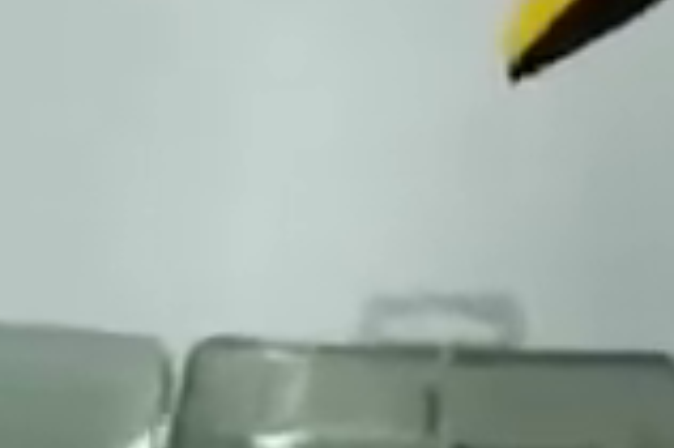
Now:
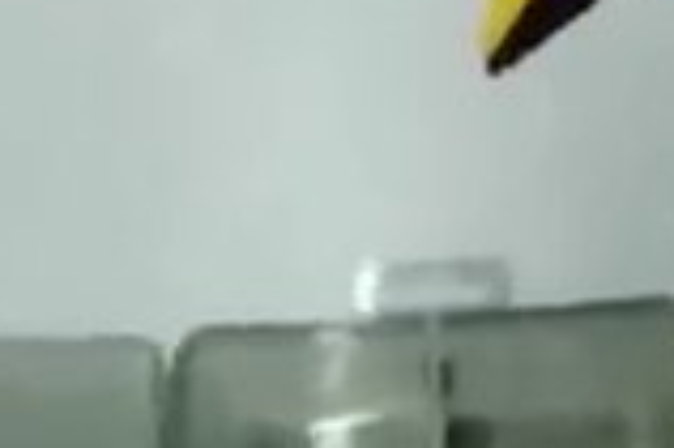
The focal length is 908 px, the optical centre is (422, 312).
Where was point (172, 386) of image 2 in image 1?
[180, 391]
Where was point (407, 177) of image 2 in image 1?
[414, 204]
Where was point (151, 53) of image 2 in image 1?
[166, 50]
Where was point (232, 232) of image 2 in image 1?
[236, 240]
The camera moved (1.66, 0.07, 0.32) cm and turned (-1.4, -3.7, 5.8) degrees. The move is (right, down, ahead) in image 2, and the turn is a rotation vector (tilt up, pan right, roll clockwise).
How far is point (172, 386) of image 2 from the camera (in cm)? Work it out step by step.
In image 1: (180, 391)
Lens distortion: too large to triangulate
Depth ≈ 20.0 cm
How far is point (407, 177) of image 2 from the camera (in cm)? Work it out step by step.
In image 1: (414, 204)
Lens distortion: small
Without the rotation = (414, 204) rotated by (1.4, 3.7, -5.8) degrees = (461, 180)
Parallax in x = 461 − 407 = 54 px
Pixels from centre = 461 − 422 = 39 px
Depth = (focal length × move right − pixels from centre × move ahead) ÷ parallax = (908 × 1.66 − 39 × 0.32) ÷ 54 = (1507.28 − 12.48) ÷ 54 = 1494.8 ÷ 54 = 27.7 cm
